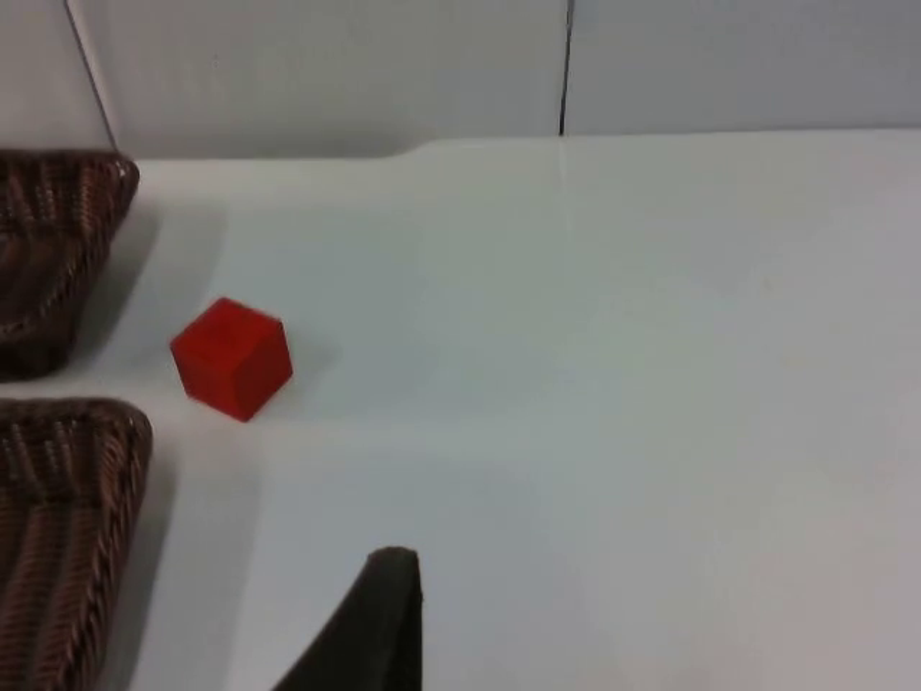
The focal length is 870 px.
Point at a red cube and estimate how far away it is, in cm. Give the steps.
Pixel: (232, 359)
Opposite edges: (194, 397), (271, 317)
Apparent size = √((271 − 194)² + (397 − 317)²) = 111 px
Physical size ≈ 7.3 cm
Depth = focal length × physical size / apparent size = 870 × 7.3 / 111 = 57.2 cm
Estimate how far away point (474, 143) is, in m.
0.773
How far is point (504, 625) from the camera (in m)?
0.456
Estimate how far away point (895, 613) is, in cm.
45.6
